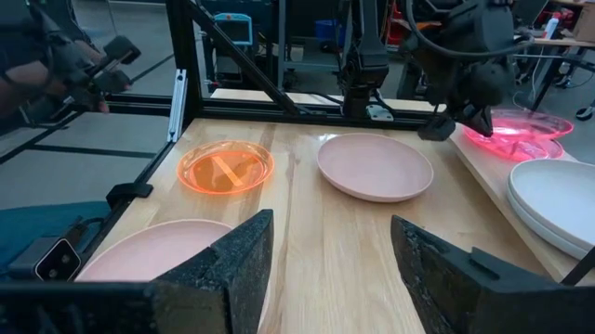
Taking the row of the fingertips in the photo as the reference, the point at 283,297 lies below it.
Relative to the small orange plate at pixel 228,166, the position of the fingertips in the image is lower.
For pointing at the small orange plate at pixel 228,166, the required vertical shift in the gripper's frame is down.
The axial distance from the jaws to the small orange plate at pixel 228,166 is 38 cm.
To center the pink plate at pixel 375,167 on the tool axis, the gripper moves 12 cm right and 13 cm down.
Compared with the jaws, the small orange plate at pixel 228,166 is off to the left.
